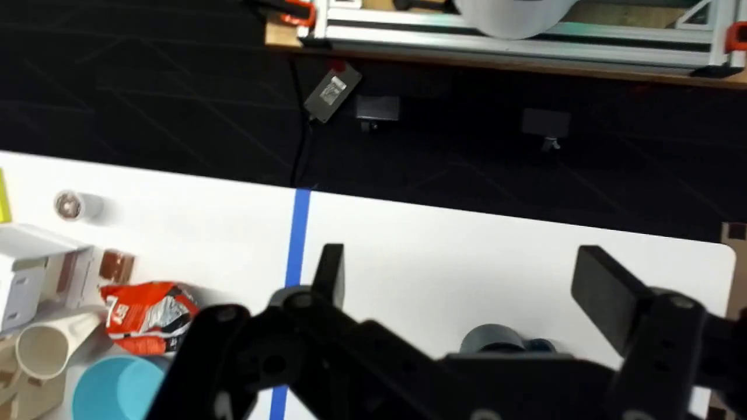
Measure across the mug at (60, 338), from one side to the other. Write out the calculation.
True size ~ 6.4 cm
Edge pixels: (56, 319), (67, 365)
Size in the image = sqrt((67 - 56)**2 + (365 - 319)**2) = 47 px
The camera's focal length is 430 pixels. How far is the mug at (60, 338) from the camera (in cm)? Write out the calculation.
Depth = focal length * true size / size in the image = 430 * 6.4 / 47 = 58.6 cm
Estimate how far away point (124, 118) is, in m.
1.420
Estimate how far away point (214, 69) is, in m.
1.382
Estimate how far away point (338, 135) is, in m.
1.362
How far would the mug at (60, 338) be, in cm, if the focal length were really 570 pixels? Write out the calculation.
Depth = focal length * true size / size in the image = 570 * 6.4 / 47 = 77.6 cm
